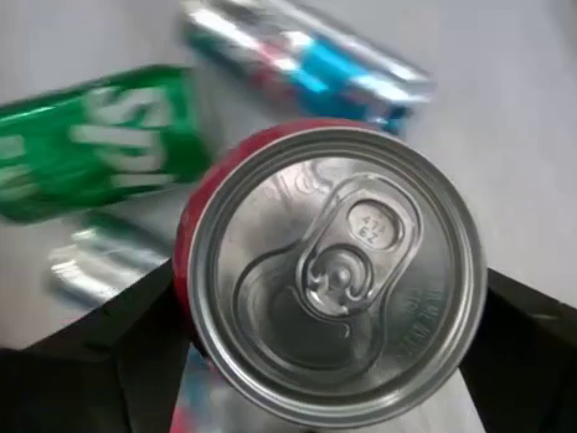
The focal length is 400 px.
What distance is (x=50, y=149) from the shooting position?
0.187 metres

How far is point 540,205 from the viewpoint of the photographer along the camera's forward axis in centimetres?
25.9

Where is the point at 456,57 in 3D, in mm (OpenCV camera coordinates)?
(110, -105, 267)

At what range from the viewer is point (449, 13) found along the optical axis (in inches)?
10.59

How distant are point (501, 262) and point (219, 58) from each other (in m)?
0.210

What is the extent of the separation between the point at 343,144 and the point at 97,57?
0.240 m

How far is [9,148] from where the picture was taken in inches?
7.30

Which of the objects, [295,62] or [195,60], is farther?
[195,60]

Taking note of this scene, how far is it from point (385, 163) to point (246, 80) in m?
0.161

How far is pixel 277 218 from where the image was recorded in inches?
3.28

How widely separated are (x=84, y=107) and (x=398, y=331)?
17.7 centimetres

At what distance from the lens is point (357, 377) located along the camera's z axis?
3.25 inches

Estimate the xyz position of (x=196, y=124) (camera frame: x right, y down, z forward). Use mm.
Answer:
(-45, -45, 196)

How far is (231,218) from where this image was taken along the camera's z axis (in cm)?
8.2

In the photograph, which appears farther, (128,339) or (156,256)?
(156,256)

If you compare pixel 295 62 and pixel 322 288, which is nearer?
pixel 322 288

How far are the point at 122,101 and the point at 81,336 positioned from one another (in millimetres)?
154

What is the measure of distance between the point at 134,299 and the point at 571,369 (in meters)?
0.077

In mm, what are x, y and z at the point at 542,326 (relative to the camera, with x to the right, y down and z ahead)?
(46, 20, 73)

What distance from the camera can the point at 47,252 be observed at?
0.816 ft

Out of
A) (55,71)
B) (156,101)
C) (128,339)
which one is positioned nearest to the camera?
(128,339)

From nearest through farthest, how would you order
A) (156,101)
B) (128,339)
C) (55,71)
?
1. (128,339)
2. (156,101)
3. (55,71)

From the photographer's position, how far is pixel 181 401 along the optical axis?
18.7cm
